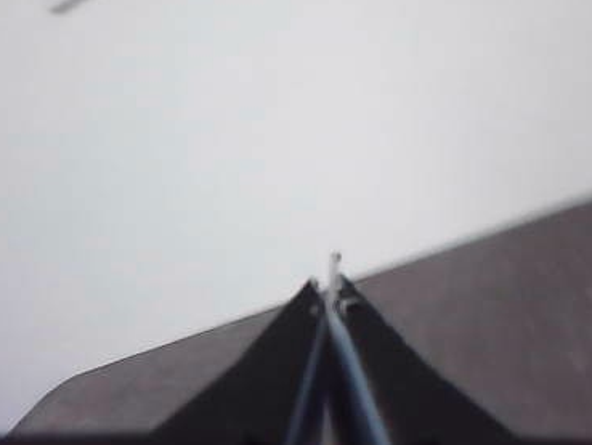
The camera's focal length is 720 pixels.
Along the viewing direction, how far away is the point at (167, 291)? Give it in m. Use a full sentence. The point at (167, 291) is at a depth of 1.058 metres.
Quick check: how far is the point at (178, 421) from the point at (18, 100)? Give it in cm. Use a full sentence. A string stretched from the point at (178, 421) to the point at (18, 100) would measure 100.1 centimetres.
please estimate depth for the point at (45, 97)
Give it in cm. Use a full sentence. The point at (45, 97) lies at roughly 98.1 centimetres from the camera.
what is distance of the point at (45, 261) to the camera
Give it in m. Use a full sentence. Relative to the camera, the point at (45, 261) sits at a depth of 1.105 metres.
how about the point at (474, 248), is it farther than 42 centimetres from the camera Yes
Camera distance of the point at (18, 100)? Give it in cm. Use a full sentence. The estimated depth of the point at (18, 100) from the camera is 99.7 centimetres.
